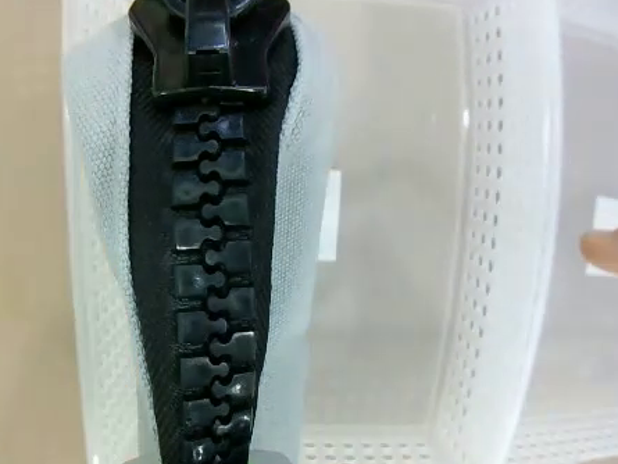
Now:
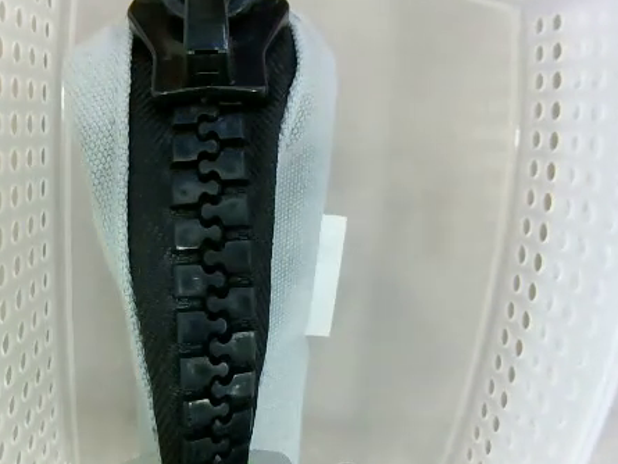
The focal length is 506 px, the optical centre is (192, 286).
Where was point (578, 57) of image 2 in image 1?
[506, 47]
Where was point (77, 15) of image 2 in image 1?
hidden
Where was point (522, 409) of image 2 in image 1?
[487, 314]
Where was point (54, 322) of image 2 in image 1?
hidden
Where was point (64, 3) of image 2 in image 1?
hidden
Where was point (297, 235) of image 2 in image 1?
on the gripper
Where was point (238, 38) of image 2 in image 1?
on the gripper
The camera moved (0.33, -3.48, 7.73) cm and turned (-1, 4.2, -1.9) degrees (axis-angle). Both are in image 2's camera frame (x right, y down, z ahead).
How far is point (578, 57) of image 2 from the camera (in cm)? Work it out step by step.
In image 1: (506, 47)
Lens distortion: too large to triangulate
Estimated depth: about 13.2 cm
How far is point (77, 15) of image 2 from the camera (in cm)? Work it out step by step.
In image 1: hidden, so can't triangulate
Estimated depth: about 17.4 cm
